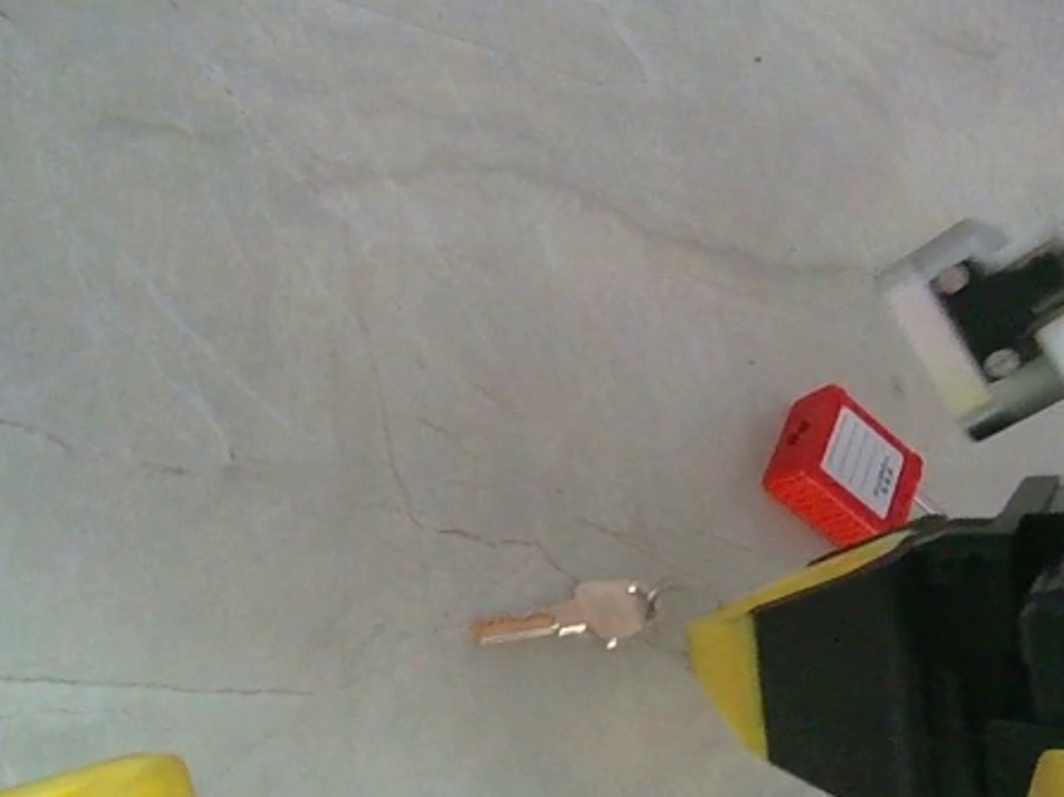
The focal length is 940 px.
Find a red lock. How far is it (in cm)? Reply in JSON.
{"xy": [846, 477], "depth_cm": 29.6}
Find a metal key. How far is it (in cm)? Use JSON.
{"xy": [612, 612], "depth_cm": 26.4}
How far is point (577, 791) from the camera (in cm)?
24.3
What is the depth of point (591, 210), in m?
0.30
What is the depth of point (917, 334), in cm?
18.4
